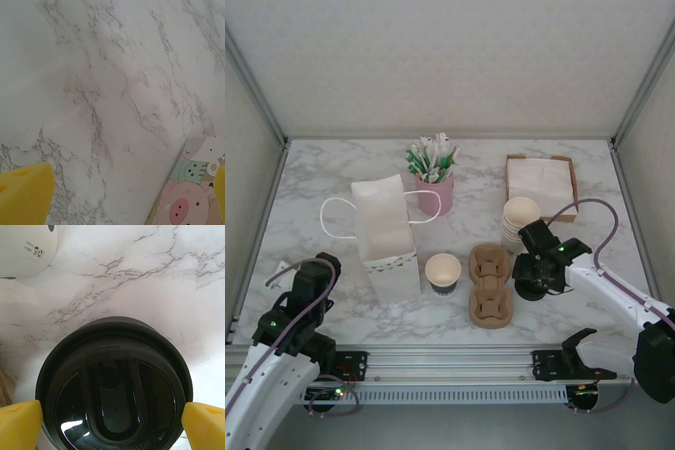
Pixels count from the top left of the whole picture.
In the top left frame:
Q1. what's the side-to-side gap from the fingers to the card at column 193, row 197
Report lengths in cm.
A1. 6.5 cm right.

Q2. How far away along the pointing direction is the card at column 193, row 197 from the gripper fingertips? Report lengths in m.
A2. Around 0.074 m.

